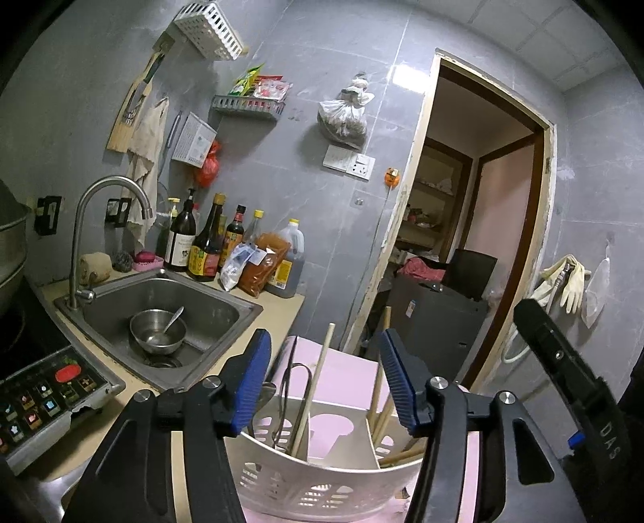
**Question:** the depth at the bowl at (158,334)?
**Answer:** Roughly 0.557 meters

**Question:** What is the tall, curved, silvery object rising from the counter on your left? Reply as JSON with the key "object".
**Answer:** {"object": "faucet"}

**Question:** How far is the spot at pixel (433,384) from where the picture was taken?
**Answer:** Roughly 0.076 meters

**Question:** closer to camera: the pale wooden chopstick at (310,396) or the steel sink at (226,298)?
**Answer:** The pale wooden chopstick

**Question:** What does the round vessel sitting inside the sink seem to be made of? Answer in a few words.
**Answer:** Shiny metal, likely stainless steel

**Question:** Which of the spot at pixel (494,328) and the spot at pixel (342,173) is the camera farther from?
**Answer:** The spot at pixel (494,328)

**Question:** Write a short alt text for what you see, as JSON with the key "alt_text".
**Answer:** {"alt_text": "A grey-tiled kitchen corner seen from above a gripper, with a sink, bottles on the counter, a holder full of utensils and an open doorway."}

